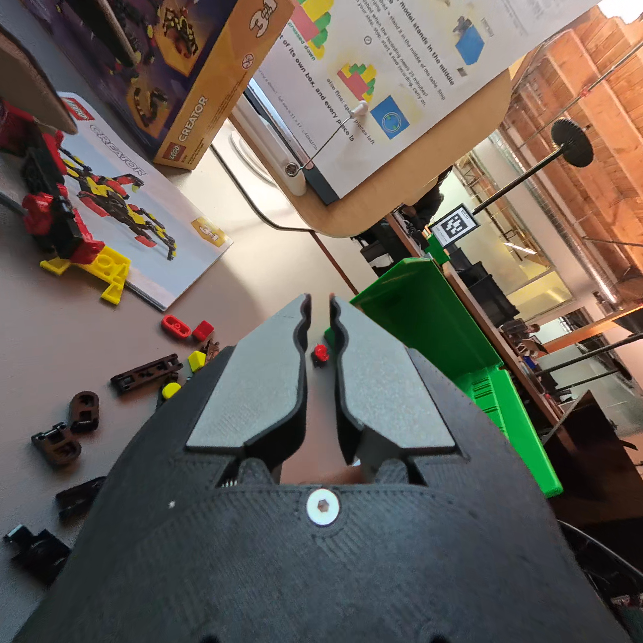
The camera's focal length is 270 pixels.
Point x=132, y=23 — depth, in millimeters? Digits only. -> 175
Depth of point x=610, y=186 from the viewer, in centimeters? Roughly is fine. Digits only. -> 448
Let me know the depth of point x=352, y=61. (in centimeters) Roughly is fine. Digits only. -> 24
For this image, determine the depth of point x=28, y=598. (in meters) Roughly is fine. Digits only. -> 0.07
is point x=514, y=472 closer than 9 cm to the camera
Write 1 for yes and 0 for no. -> 1
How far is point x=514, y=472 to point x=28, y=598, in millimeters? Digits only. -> 132
